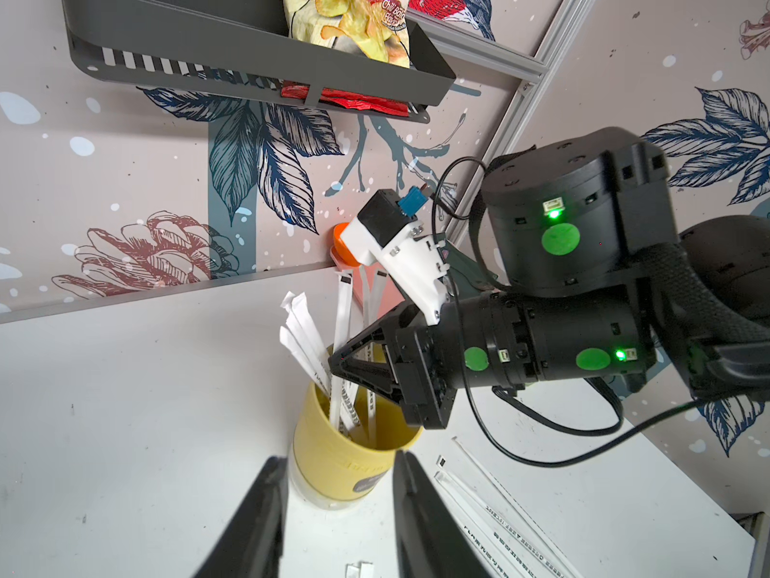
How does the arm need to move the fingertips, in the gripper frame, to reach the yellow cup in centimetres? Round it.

right 0, down 19 and forward 13

